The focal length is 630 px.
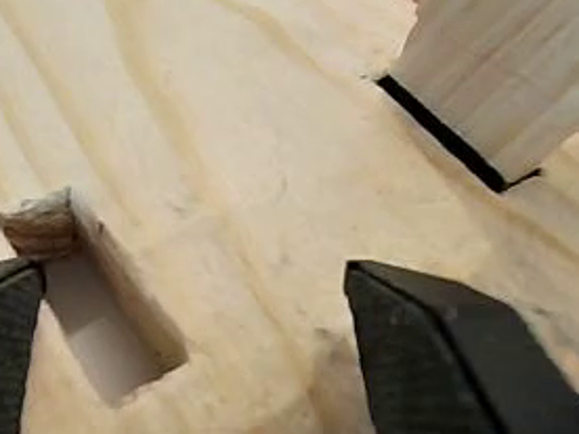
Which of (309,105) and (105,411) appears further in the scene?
(309,105)

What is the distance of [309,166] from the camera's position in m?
0.124

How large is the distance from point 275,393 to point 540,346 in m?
0.040

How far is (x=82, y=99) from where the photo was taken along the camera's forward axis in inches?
4.73

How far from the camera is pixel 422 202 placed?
12.5cm

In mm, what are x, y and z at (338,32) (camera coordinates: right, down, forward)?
(11, -43, 152)

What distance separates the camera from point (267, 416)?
0.094 metres

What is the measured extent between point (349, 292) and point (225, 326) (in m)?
0.020

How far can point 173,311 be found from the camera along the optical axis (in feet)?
0.321

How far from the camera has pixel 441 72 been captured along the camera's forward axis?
0.454ft

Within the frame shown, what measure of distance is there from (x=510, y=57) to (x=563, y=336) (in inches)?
2.10

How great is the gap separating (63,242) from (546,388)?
0.263ft

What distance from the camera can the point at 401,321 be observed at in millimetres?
79

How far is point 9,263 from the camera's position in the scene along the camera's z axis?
3.25 inches

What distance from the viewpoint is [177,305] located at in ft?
0.324

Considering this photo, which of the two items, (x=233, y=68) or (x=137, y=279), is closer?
(x=137, y=279)

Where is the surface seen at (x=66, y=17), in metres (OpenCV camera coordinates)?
(-0.048, -0.043, 0.133)

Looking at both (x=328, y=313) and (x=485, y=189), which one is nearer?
(x=328, y=313)

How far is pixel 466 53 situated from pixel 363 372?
72 millimetres

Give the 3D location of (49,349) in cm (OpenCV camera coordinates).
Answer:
(-3.5, 2.0, 8.9)

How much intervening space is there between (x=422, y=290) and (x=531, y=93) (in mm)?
67
